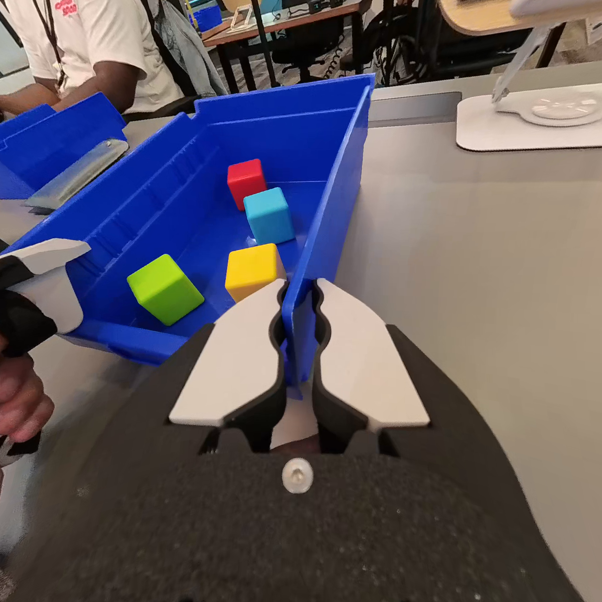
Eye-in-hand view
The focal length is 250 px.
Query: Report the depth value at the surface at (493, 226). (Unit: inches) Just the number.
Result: 9.3
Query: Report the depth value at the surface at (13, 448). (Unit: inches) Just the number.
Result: 6.5
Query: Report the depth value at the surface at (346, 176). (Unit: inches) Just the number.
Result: 7.6
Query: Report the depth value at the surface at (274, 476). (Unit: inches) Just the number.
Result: 1.9
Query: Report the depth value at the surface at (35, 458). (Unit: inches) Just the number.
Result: 7.4
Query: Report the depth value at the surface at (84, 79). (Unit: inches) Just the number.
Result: 32.5
